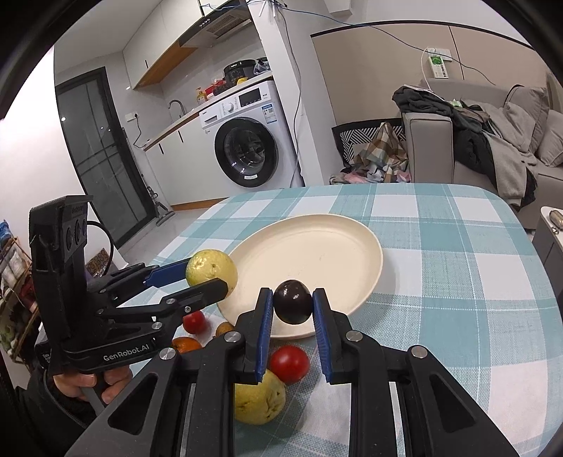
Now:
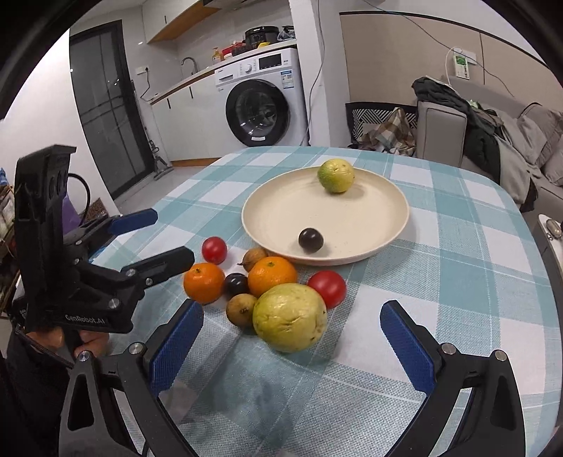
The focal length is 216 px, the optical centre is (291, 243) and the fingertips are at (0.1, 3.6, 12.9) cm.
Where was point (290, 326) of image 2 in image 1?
[243, 408]
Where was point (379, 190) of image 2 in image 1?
[355, 236]
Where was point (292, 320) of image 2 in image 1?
[245, 404]
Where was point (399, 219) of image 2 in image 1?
[374, 271]
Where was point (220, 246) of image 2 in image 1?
[197, 317]
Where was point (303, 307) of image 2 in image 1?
[253, 393]
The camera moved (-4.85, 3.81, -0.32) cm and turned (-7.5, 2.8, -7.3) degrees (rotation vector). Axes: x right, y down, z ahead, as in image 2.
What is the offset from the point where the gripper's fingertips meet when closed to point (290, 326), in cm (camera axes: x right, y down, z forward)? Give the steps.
Same point in image 1: (243, 408)
Lens distortion: too large to triangulate
Depth by eye ~ 12.2 cm
Right of the camera ~ -0.1 cm
Down from the camera ~ 5.0 cm
From the fingertips = (right, down, depth) - fingertips = (-0.1, 5.0, 12.2) - (0.1, 3.6, 12.9) = (-0.2, 1.4, -0.7) cm
Would closing now pinch that exact spot? maybe
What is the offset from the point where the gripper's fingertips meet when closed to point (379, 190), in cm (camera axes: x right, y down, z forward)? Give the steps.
Same point in image 1: (355, 236)
Lens distortion: too large to triangulate
Depth by eye ~ 26.9 cm
Right of the camera ~ 11.9 cm
Down from the camera ~ -7.2 cm
From the fingertips = (right, down, depth) - fingertips = (11.9, -7.2, 26.9) - (0.1, 3.6, 12.9) = (11.8, -10.8, 14.0) cm
Would closing now pinch that exact spot? no
